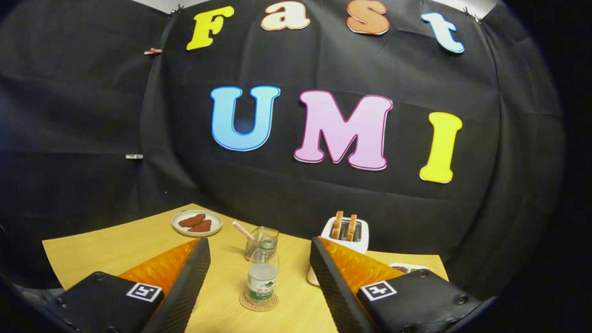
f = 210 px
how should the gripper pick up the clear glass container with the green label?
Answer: Grip it gently around the sides and keep it upright so it doesn't tip or break.
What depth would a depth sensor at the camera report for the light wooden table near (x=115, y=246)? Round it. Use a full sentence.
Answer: The photo places the light wooden table near (x=115, y=246) at a depth of 0.45 metres.
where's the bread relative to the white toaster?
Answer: The bread is in the toaster's slots, sticking out of the top.
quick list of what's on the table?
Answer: plate with brown food, clear glass, labelled clear container, coaster, toaster with bread
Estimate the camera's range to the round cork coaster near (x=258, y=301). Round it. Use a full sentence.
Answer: The z-distance from the camera to the round cork coaster near (x=258, y=301) is 0.36 metres.
